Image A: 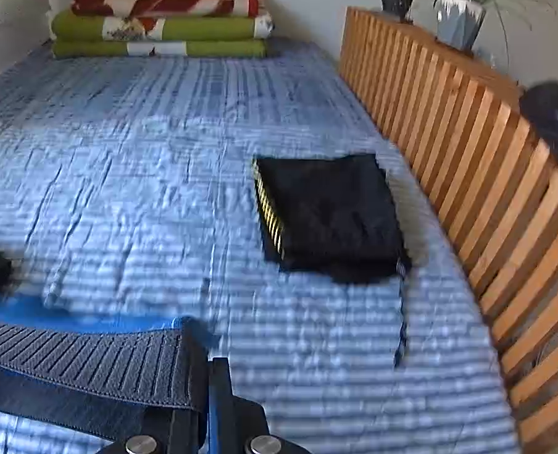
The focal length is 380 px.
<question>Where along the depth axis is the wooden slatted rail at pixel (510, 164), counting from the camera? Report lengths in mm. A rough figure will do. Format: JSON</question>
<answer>{"answer_mm": 483}</answer>
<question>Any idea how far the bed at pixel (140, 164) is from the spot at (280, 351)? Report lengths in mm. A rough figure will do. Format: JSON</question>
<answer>{"answer_mm": 426}</answer>
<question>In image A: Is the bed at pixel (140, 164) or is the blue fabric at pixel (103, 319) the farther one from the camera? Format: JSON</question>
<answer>{"answer": "bed"}</answer>
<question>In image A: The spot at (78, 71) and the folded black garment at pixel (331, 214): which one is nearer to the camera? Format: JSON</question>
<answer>{"answer": "folded black garment at pixel (331, 214)"}</answer>
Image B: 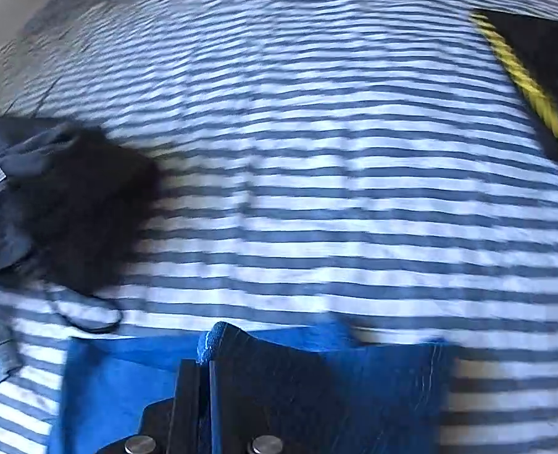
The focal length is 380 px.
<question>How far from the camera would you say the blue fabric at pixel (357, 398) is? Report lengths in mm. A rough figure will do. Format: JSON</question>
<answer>{"answer_mm": 187}</answer>
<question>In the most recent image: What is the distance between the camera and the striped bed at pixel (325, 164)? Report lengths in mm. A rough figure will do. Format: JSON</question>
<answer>{"answer_mm": 308}</answer>
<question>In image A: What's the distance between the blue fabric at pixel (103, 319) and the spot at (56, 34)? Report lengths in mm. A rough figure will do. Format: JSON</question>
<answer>{"answer_mm": 1276}</answer>
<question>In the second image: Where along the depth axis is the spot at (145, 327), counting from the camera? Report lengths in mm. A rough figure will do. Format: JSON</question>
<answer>{"answer_mm": 251}</answer>
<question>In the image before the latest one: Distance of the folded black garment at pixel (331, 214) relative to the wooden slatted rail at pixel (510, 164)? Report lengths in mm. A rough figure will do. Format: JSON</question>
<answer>{"answer_mm": 285}</answer>
